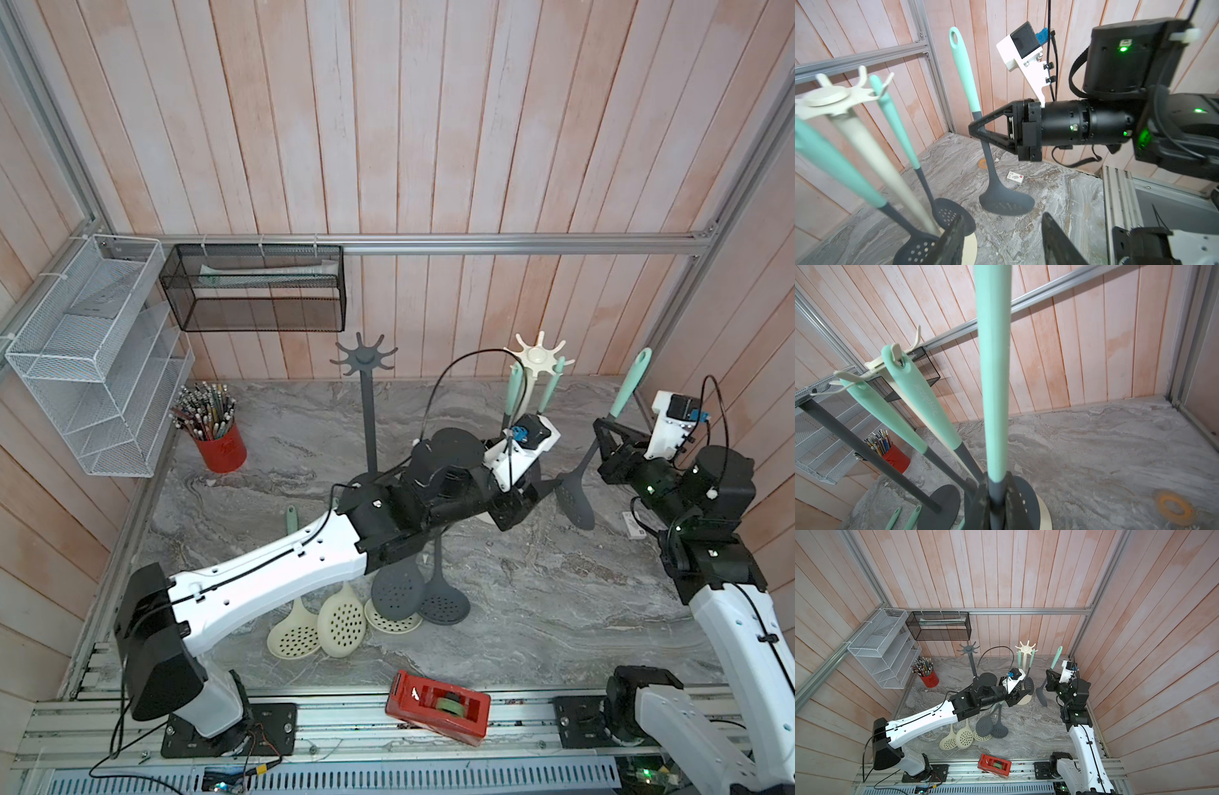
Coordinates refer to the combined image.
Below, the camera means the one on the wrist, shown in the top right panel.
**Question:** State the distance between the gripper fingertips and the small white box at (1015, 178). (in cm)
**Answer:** about 44.2 cm

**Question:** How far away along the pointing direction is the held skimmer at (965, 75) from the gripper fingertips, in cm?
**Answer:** about 13.8 cm

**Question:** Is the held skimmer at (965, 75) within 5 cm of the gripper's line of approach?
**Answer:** no

